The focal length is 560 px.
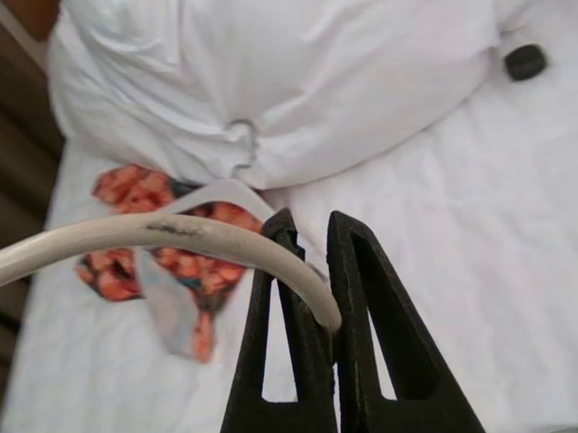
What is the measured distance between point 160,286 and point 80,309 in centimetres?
20.6

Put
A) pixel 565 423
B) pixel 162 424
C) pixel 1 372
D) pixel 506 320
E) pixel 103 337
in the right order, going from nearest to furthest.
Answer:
1. pixel 565 423
2. pixel 506 320
3. pixel 162 424
4. pixel 103 337
5. pixel 1 372

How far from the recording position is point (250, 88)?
876mm

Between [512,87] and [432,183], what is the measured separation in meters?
0.21

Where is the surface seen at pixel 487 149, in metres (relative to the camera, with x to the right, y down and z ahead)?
(0.298, -0.100, 0.846)

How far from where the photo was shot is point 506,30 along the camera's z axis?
900 millimetres

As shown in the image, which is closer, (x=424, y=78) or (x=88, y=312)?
(x=424, y=78)

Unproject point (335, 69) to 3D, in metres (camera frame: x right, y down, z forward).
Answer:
(0.066, -0.213, 0.821)

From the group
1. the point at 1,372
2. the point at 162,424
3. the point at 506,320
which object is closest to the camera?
the point at 506,320

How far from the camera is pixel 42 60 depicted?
1422 mm

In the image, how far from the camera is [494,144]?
2.774 ft

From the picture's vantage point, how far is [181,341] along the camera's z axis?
2.875 feet

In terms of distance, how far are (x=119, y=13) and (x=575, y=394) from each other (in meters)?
0.83

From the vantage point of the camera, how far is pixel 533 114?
846 mm

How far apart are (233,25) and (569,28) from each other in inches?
21.24

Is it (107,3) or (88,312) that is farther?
(88,312)

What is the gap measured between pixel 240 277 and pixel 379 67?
389 millimetres

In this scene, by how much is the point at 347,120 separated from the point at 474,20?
0.23 meters

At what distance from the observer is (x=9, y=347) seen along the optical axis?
1.66 meters

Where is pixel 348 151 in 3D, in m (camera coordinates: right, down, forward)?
(0.094, -0.104, 0.898)

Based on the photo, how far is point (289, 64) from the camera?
2.738 ft

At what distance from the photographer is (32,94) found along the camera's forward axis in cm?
196.6

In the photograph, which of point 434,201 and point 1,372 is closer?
point 434,201
